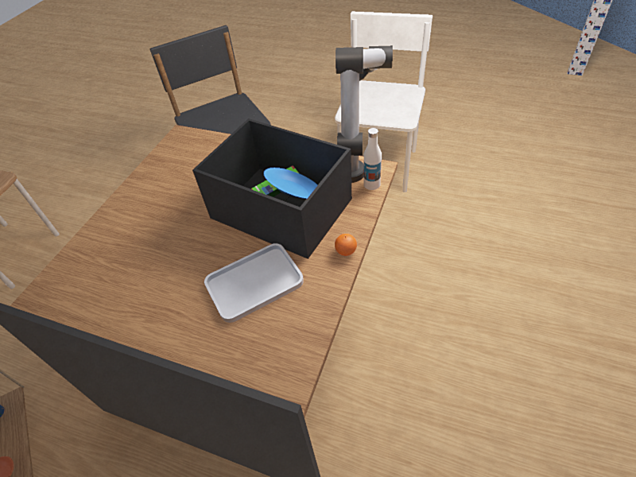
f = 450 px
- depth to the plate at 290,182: 148 cm.
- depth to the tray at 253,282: 137 cm.
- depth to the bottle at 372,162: 150 cm.
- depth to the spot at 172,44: 228 cm.
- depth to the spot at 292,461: 138 cm.
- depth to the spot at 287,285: 135 cm.
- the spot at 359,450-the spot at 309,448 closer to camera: The spot at 309,448.
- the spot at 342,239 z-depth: 138 cm.
